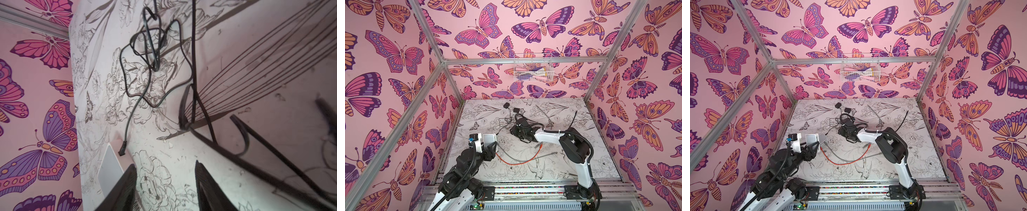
- deeper of the spot at <207, 163> and the black plug near <123, 148>: The black plug near <123, 148>
- camera-to-spot at <272, 198> distance: 0.086 m
- the spot at <44, 192> depth: 0.388 m
- foreground pick, the spot at <224, 129> vs the spot at <90, 148>: The spot at <224, 129>
- measured depth of the spot at <109, 182>: 0.210 m
- camera depth of the spot at <273, 163>: 0.086 m
